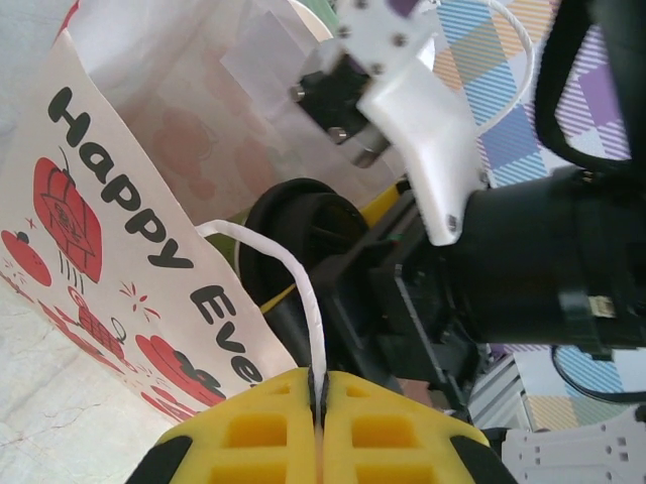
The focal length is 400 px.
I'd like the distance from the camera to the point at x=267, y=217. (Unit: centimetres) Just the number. 18.2
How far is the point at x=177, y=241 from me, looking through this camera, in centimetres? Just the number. 11.6
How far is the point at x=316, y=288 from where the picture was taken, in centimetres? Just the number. 11.4
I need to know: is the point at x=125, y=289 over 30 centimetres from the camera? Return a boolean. False
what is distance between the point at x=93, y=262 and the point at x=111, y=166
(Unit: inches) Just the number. 2.1
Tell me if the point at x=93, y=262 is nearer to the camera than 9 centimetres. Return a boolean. False
